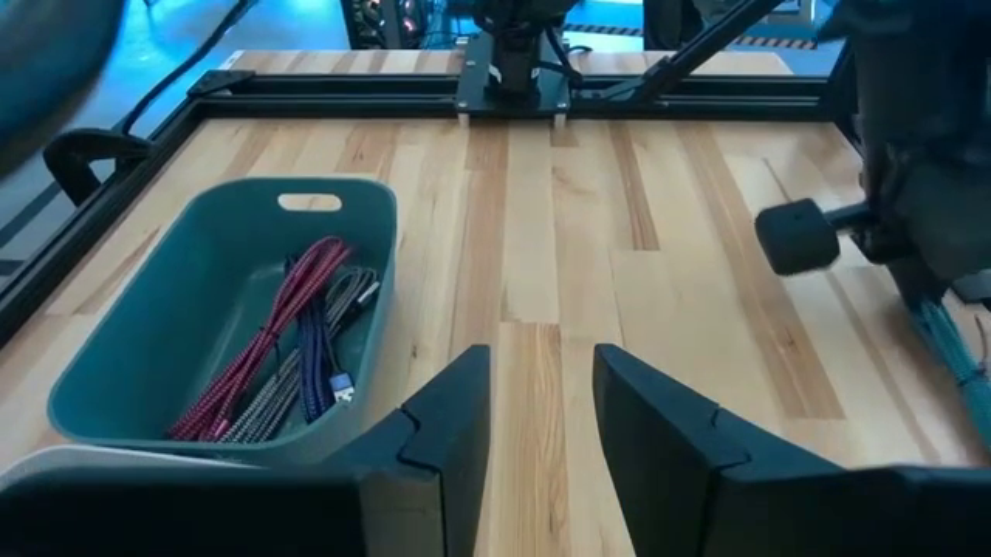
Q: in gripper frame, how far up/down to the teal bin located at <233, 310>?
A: Down: 9.3 centimeters.
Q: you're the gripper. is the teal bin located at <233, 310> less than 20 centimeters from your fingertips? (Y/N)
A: N.
